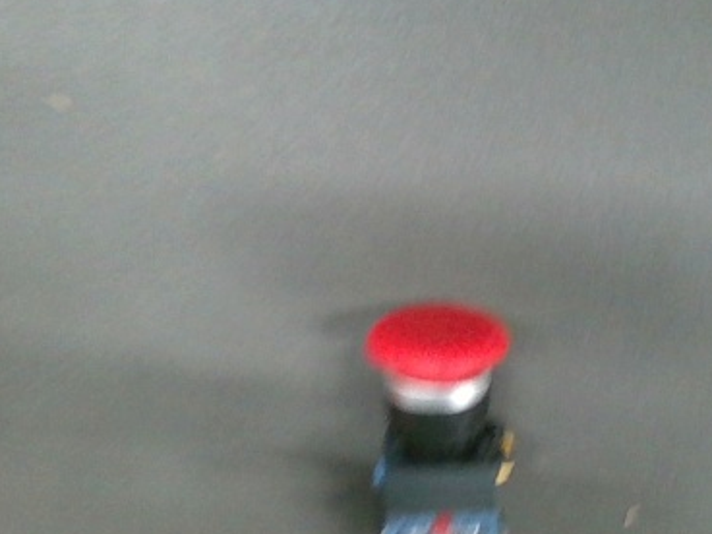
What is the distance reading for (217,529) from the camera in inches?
9.44

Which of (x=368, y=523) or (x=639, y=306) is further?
(x=368, y=523)

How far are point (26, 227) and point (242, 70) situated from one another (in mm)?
75

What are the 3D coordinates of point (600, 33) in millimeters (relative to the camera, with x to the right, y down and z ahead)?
(65, -62, 198)

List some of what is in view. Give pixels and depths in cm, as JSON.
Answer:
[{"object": "red capped button", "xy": [440, 432], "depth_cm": 20.4}]

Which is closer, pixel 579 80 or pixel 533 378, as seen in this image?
pixel 579 80

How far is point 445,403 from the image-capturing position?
200mm

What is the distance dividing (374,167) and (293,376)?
67 mm

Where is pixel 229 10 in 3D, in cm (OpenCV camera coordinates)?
(-3.2, -6.6, 20.2)

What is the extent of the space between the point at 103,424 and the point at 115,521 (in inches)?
1.33

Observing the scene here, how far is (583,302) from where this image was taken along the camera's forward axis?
0.216 metres

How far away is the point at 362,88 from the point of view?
0.205m

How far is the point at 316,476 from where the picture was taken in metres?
0.234

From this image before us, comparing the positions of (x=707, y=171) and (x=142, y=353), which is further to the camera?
(x=142, y=353)

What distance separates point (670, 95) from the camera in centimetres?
20.1

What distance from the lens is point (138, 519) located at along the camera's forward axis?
0.788 ft

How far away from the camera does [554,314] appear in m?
0.217

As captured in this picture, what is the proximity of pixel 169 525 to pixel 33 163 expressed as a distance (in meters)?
0.116
